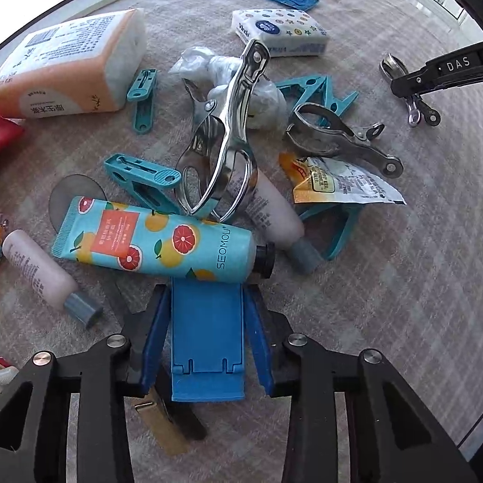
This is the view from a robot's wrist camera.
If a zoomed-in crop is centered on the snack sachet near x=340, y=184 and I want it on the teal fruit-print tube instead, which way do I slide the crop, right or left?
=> left
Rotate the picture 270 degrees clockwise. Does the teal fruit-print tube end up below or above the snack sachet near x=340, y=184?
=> below
